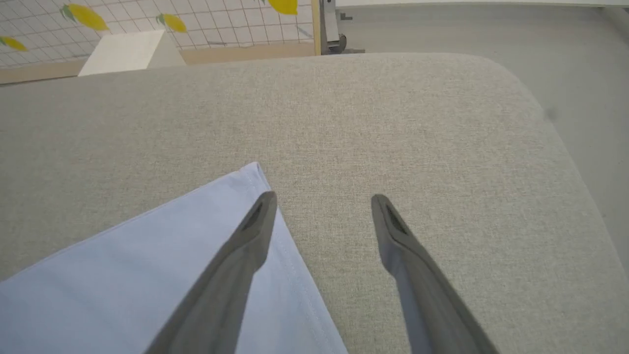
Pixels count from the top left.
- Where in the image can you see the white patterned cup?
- not in this picture
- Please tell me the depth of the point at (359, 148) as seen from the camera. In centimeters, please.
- about 23.9 centimeters
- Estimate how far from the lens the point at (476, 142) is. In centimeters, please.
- about 24.4 centimeters
